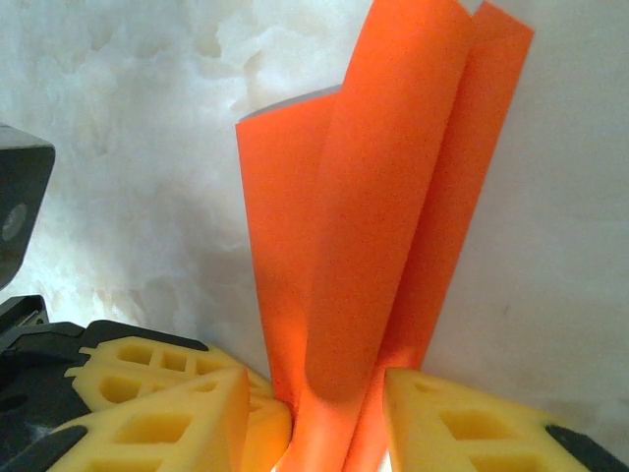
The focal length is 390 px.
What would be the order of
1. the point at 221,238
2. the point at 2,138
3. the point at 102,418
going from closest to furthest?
1. the point at 102,418
2. the point at 2,138
3. the point at 221,238

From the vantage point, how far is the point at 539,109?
0.072 meters

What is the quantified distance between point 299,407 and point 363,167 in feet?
0.247

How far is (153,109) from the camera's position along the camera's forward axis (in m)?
0.148

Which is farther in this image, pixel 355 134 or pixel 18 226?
pixel 18 226

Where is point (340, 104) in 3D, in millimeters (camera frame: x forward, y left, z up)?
(79, -5, 28)

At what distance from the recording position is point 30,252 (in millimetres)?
262

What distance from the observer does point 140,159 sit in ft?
0.522

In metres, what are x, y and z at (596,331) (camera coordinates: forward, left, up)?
(0.072, -0.053, -0.017)

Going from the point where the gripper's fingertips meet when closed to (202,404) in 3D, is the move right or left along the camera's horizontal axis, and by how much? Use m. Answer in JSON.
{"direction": "left", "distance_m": 0.021}

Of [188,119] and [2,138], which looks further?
[188,119]

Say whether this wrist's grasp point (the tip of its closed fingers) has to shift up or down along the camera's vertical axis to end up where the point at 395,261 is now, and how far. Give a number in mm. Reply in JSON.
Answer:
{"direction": "up", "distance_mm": 31}

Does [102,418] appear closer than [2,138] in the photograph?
Yes

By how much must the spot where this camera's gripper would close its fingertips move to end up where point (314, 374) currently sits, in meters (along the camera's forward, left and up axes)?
(0.004, 0.001, 0.001)

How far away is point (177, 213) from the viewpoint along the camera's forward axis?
0.149 metres

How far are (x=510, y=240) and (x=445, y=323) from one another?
0.96 inches

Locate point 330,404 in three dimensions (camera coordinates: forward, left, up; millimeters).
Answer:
(98, -4, -42)

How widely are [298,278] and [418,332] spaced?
37 millimetres

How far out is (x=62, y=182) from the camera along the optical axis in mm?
211

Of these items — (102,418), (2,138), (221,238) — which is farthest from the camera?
(221,238)

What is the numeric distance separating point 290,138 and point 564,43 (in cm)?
6.3

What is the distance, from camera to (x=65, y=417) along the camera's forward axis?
0.089 metres

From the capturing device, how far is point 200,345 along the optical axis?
0.137 m

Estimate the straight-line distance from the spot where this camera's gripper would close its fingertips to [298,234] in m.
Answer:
0.040

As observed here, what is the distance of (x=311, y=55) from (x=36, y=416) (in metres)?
0.111

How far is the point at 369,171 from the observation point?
0.076 metres

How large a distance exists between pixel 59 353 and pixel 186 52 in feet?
0.338
